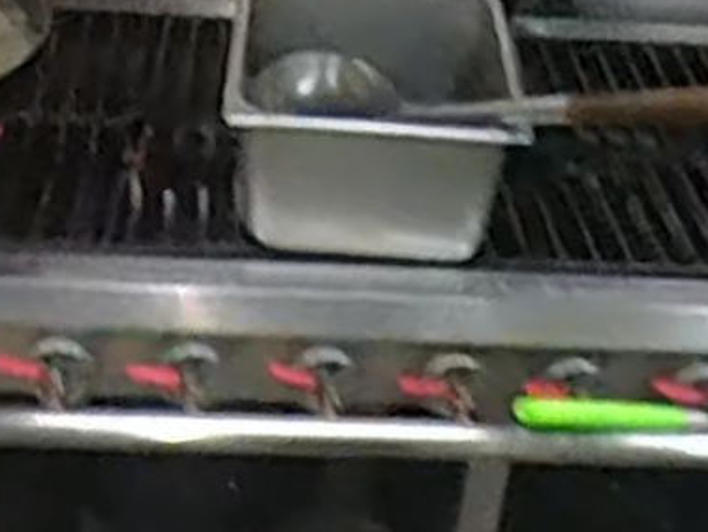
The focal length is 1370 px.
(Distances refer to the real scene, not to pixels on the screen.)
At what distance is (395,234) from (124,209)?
0.268m

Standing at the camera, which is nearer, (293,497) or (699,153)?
(699,153)

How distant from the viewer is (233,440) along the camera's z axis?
116.1 centimetres

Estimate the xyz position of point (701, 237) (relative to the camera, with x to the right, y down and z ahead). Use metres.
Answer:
(0.339, -0.028, 1.344)

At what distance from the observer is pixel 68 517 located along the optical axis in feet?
5.098

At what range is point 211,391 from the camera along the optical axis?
1.172m

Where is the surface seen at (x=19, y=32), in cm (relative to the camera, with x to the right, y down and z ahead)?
(-32.5, -22.7, 132.6)

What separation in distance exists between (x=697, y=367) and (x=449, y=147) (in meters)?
0.324

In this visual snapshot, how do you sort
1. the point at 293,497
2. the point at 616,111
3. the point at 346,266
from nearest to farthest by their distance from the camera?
the point at 346,266, the point at 616,111, the point at 293,497

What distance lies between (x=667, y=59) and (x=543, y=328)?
472mm

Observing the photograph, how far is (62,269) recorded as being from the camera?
4.203 feet

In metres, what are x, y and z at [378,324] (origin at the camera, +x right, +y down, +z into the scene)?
(0.022, 0.054, 1.267)

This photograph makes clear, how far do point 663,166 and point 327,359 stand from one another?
435 millimetres

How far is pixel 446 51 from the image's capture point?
4.425 feet

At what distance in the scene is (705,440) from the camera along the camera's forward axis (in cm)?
119.8

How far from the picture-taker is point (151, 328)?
125.4 cm

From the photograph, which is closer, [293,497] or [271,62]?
[271,62]

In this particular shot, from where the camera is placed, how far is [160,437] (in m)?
1.169

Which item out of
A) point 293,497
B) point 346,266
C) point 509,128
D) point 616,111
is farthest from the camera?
point 293,497

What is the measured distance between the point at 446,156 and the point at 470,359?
18.3 centimetres

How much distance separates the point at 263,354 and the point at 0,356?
0.224 metres

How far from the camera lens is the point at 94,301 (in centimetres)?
126.7

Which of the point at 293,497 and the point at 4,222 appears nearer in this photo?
the point at 4,222
